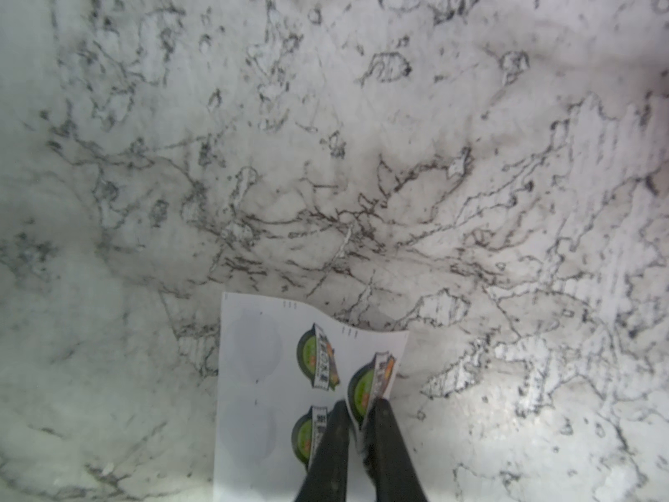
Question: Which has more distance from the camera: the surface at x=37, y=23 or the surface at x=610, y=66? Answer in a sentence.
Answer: Of the surface at x=610, y=66 and the surface at x=37, y=23, the more remote from the camera is the surface at x=37, y=23.

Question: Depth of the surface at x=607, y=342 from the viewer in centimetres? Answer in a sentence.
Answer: The range from the camera to the surface at x=607, y=342 is 7.9 cm.

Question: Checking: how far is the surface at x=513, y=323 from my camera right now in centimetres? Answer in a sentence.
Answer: From the viewpoint of this photo, the surface at x=513, y=323 is 8.2 cm away.

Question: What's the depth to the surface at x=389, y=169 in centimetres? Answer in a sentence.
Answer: The surface at x=389, y=169 is at a depth of 8.5 cm.

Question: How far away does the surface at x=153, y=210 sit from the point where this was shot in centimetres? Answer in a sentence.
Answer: In camera coordinates, the surface at x=153, y=210 has a depth of 9.7 cm.

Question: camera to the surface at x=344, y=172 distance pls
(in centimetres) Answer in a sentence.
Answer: The surface at x=344, y=172 is at a depth of 8.7 cm.

